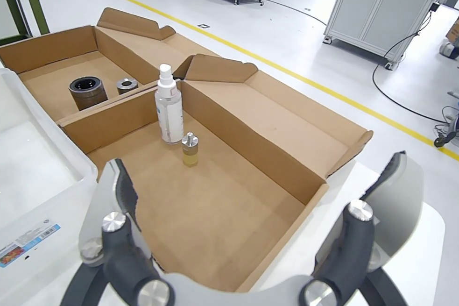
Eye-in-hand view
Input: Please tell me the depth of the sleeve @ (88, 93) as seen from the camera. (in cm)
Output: 36.9 cm
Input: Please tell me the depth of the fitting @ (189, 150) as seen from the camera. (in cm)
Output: 35.6 cm
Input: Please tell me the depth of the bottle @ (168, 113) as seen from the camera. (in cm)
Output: 35.9 cm
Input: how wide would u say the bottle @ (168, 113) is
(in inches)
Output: 1.6 in
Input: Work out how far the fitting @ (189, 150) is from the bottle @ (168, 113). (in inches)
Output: 2.7 in
